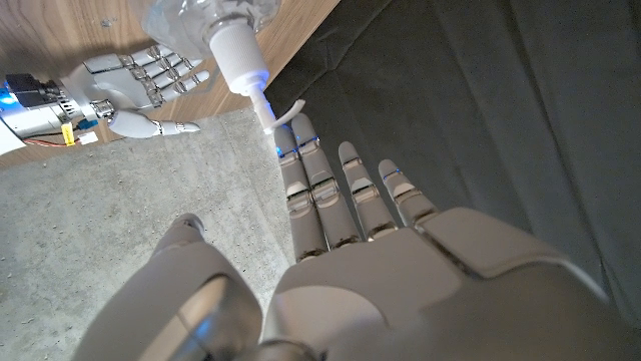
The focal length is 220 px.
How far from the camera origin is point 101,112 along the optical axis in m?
0.382

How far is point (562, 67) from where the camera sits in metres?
0.371

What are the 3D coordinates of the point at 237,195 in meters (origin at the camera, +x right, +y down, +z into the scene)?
(-0.353, 0.037, 1.015)

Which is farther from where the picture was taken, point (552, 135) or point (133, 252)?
point (133, 252)

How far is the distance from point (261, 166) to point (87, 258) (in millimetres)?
677

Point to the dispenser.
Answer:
(233,40)

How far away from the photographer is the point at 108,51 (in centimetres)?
38.5

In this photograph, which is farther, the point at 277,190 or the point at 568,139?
the point at 277,190

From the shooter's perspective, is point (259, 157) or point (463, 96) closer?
point (463, 96)

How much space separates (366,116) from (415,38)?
215 millimetres

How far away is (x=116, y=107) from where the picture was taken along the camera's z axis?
397 millimetres

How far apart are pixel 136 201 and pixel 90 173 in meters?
0.152

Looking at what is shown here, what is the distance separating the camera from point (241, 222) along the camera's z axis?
995mm

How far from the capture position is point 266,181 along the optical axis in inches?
43.54

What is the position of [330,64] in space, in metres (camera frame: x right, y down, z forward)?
(0.044, -0.338, 0.676)

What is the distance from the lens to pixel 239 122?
1.122m

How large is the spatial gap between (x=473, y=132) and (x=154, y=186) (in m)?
1.029

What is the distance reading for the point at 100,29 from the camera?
13.44 inches
